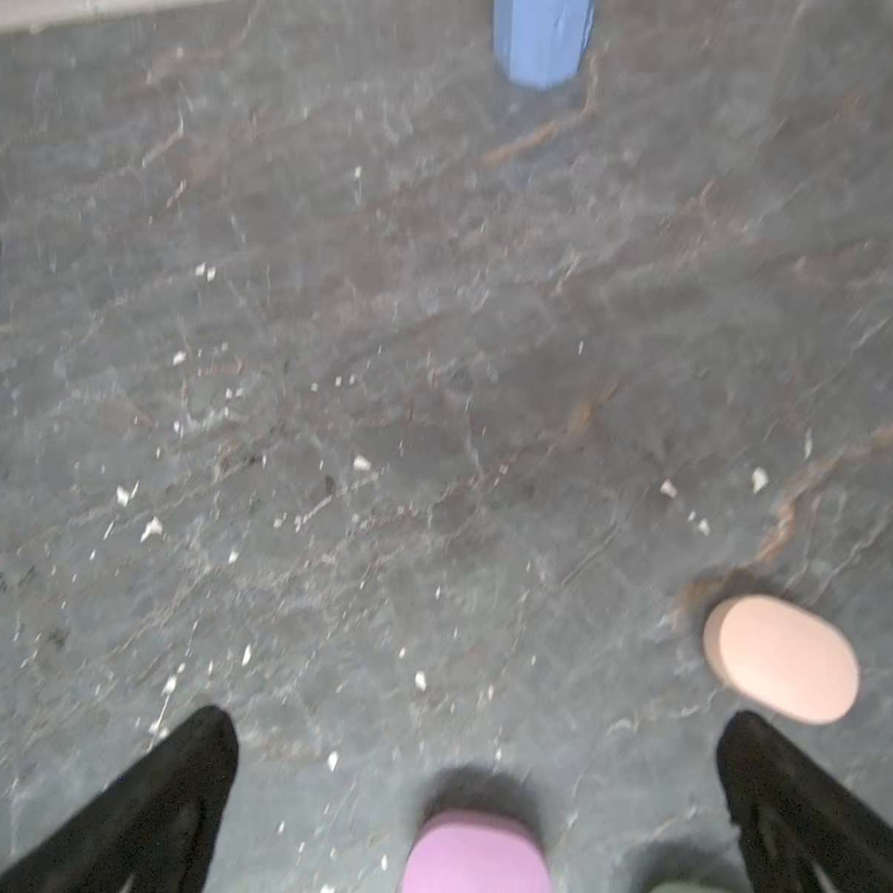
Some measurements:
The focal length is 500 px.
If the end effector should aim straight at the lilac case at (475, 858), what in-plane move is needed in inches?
right: 0.0 inches, down: 5.6 inches
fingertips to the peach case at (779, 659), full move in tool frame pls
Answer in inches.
right: 5.2 inches, down: 3.4 inches, forward: 3.6 inches
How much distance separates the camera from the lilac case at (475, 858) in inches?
7.9 inches
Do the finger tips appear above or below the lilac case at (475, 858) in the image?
above
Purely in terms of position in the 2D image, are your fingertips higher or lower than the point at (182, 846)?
higher
